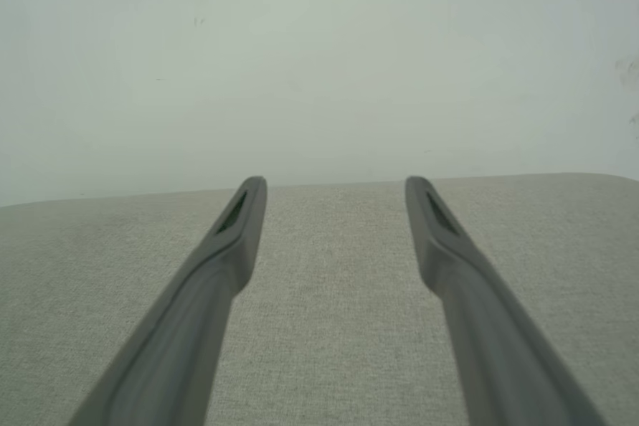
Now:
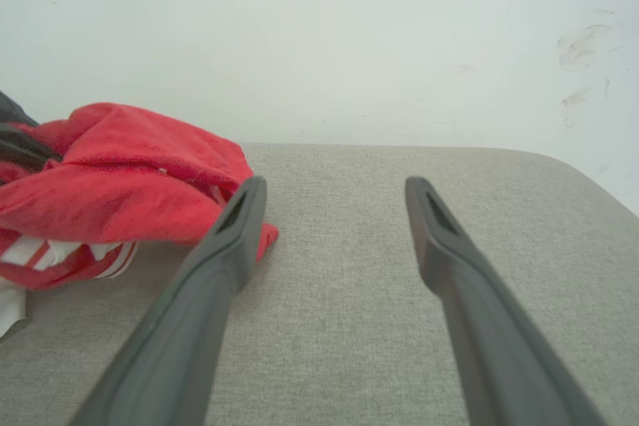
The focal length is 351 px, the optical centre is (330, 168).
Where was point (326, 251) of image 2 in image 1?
[411, 274]
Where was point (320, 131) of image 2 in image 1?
[385, 169]
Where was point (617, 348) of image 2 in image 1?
out of view
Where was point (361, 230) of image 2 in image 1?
hidden
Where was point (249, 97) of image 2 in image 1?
[320, 142]
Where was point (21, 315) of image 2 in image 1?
hidden
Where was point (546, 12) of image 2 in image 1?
[599, 37]
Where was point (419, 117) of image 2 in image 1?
[481, 149]
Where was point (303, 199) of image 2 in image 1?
[384, 230]
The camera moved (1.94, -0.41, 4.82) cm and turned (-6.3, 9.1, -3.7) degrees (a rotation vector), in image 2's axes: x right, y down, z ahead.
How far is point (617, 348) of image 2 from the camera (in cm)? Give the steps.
In image 1: out of view, so can't triangulate
Depth ≈ 21.7 cm
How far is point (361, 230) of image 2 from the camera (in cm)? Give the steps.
In image 1: hidden, so can't triangulate
Depth ≈ 29.8 cm
